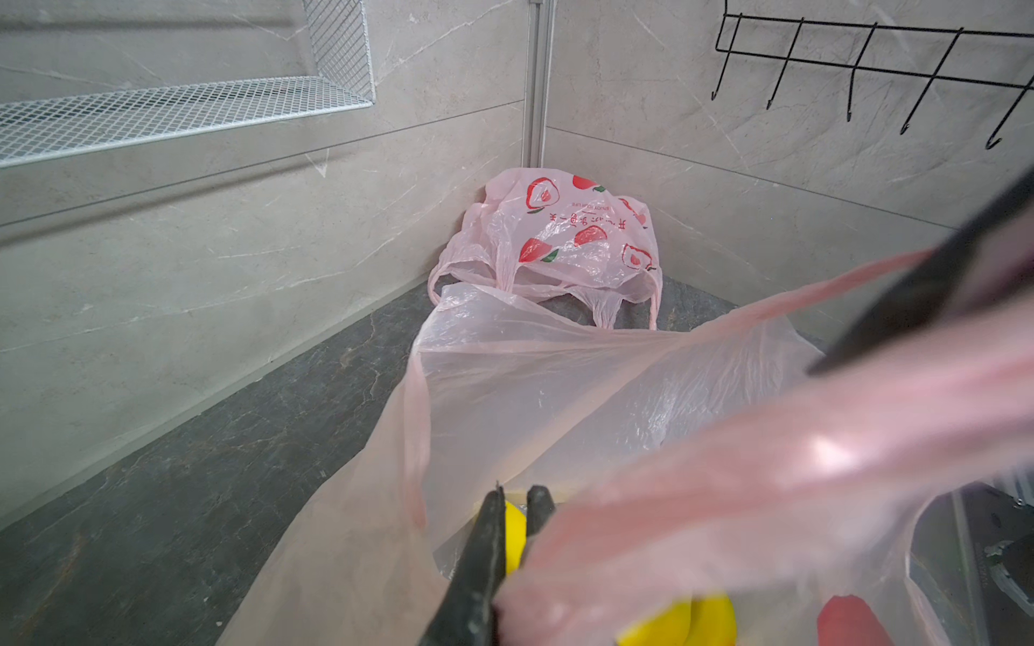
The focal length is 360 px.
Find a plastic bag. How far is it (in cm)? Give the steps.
Pixel: (551, 238)
Endpoints: (459, 231), (658, 260)
Apparent size = √((658 - 459)² + (260 - 231)²) = 201 px
Physical size ≈ 33.7 cm
Distance = focal length · physical size / apparent size = 360 · 33.7 / 201 = 60.4 cm
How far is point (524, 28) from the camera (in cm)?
65.3
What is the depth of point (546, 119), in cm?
75.7
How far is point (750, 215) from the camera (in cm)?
60.8
